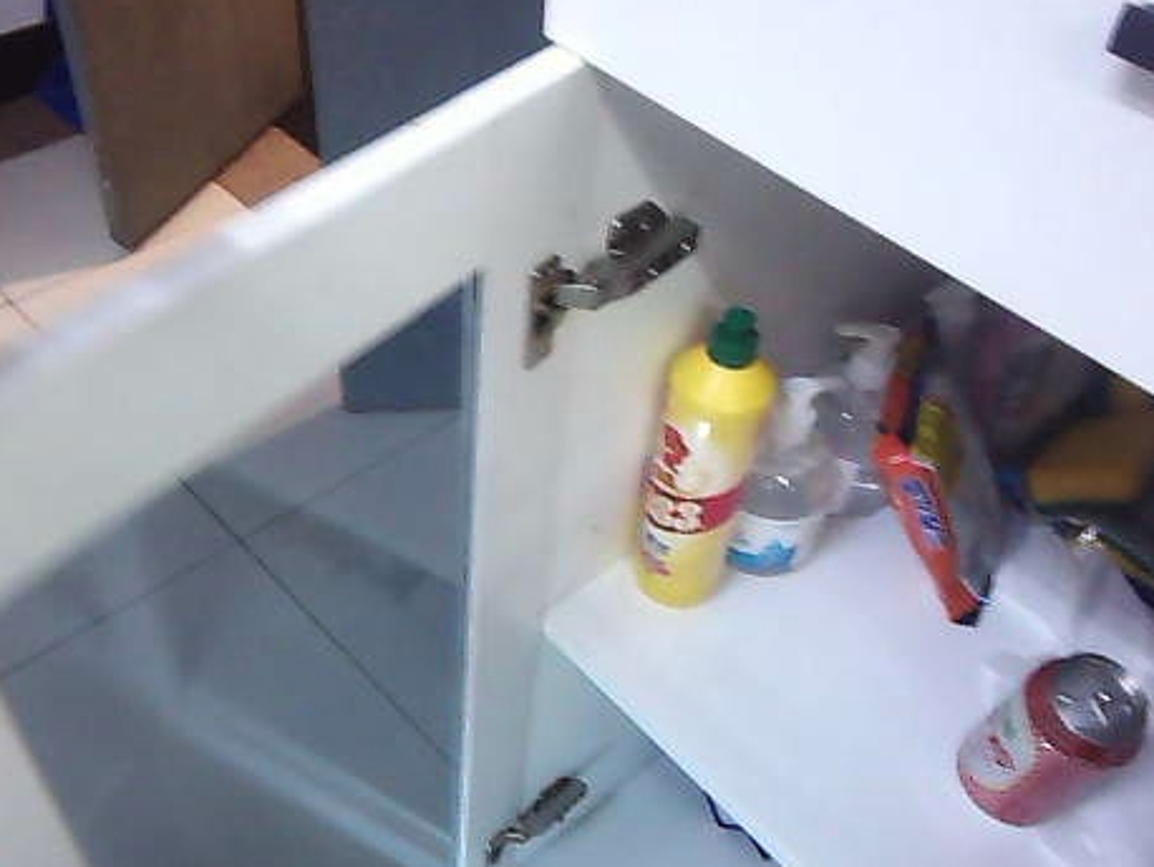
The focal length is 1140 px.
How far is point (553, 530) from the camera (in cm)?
70.0
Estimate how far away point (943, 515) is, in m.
0.734
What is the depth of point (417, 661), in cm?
65.6
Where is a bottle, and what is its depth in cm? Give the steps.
Position in the image: (719, 381)
Endpoints: (659, 443), (746, 468)
Size in pixels = sqrt((746 - 659)^2 + (468 - 443)^2) = 91 px
True size: about 5.4 cm
Distance from the camera = focal length * true size / size in pixels = 1140 * 5.4 / 91 = 67.6 cm
